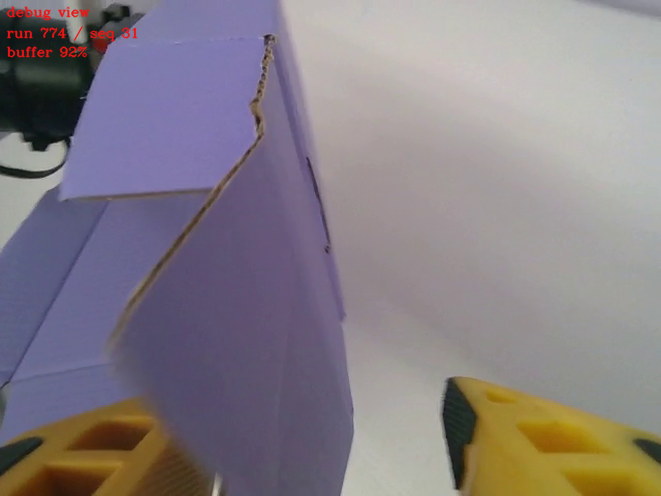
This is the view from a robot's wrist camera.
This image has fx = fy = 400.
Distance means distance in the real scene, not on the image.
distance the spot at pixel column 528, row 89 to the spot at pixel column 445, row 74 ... 0.09 m
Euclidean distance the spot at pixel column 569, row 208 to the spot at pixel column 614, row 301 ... 0.09 m
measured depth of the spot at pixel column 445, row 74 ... 0.46 m
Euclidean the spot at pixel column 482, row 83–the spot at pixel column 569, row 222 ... 0.20 m
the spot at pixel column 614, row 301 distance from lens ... 0.29 m
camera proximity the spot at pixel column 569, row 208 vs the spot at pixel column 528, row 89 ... the spot at pixel column 569, row 208
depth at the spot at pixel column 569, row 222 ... 0.33 m
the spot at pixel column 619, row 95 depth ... 0.40 m
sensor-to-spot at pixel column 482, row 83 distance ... 0.44 m
